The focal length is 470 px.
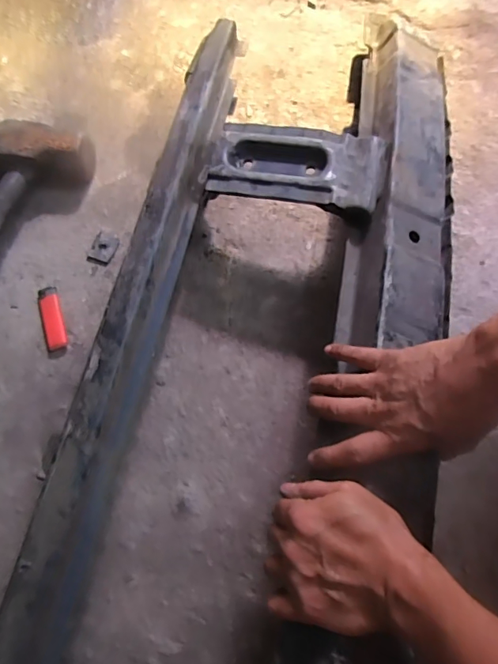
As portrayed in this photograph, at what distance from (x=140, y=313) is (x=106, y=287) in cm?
13.4

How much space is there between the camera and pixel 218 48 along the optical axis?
59.8cm

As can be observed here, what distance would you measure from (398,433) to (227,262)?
0.316m

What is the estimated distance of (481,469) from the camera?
50.1 centimetres

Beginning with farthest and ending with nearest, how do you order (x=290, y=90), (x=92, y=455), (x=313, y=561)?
(x=290, y=90) > (x=92, y=455) > (x=313, y=561)

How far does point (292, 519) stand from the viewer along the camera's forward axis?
362mm

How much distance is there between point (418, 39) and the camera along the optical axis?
59.8 cm

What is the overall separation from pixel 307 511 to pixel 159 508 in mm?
205

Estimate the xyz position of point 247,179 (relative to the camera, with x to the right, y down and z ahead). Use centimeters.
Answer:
(-0.2, -16.4, 50.0)

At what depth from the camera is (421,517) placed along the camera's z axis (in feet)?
1.307

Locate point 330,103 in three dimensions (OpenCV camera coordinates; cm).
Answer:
(11.6, -32.5, 66.7)

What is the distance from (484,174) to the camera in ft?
2.048

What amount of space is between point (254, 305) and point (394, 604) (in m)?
0.345

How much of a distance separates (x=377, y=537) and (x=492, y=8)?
0.774 m

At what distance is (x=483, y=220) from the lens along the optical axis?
0.604 meters

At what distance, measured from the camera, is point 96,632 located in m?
0.460

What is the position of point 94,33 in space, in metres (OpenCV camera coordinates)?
(-0.234, -0.453, 0.709)

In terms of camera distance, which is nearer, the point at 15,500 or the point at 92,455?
the point at 92,455

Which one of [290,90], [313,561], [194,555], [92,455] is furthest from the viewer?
[290,90]

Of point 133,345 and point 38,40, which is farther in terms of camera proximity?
point 38,40

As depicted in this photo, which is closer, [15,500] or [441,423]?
[441,423]

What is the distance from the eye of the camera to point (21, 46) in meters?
0.698

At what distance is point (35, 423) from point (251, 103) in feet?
1.697
